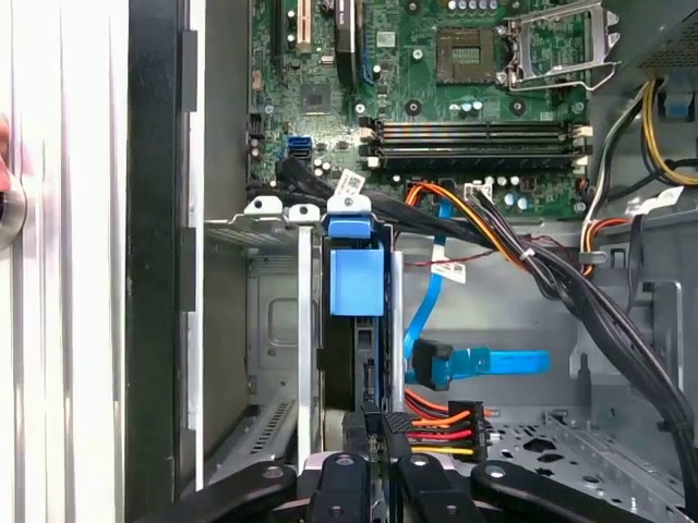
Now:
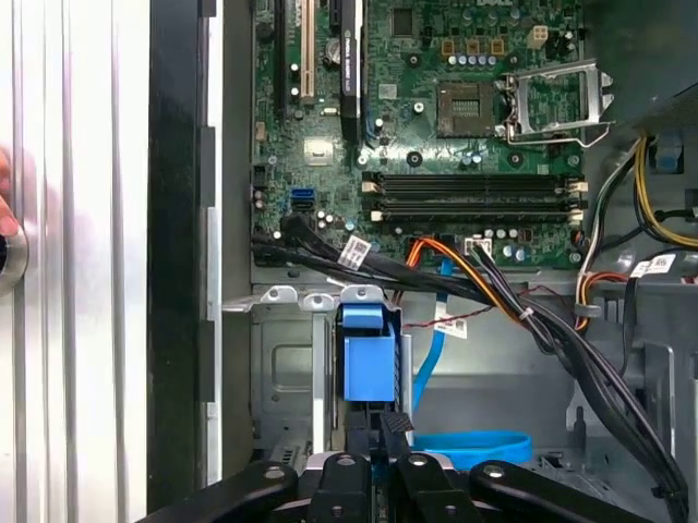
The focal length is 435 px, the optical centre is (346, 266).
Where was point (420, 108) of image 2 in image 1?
[419, 55]
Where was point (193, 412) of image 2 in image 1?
[172, 320]
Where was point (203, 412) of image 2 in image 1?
[183, 322]
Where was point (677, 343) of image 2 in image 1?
[686, 279]
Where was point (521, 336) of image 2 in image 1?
[524, 289]
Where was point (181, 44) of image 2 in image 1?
out of view
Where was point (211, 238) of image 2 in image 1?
[192, 144]
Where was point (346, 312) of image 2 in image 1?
[332, 222]
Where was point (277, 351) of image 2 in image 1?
[274, 305]
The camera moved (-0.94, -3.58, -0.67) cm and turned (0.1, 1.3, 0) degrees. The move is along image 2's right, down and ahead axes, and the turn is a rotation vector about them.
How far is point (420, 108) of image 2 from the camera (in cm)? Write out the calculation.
In image 1: (419, 55)
Lens distortion: small
With the camera's turn undone = (419, 55) rotated by (-0.1, -1.3, 0) degrees = (409, 57)
Parallax in y = 57 − 108 = -51 px
Pixels from centre = 57 − 266 = -209 px
Depth = (focal length × move down − pixels from centre × move ahead) ÷ parallax = (435 × (-3.58) − (-209) × (-0.67)) ÷ (-51) = (-1557.3 − 140.03) ÷ (-51) = -1697.33 ÷ (-51) = 33.3 cm
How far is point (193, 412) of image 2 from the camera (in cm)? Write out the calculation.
In image 1: (172, 320)
Lens distortion: small
With the camera's turn undone = (172, 320) rotated by (-0.1, -1.3, 0) degrees = (160, 321)
Parallax in y = 321 − 412 = -91 px
Pixels from centre = 321 − 266 = 55 px
Depth = (focal length × move down − pixels from centre × move ahead) ÷ parallax = (435 × (-3.58) − 55 × (-0.67)) ÷ (-91) = (-1557.3 − (-36.85)) ÷ (-91) = -1520.45 ÷ (-91) = 16.7 cm
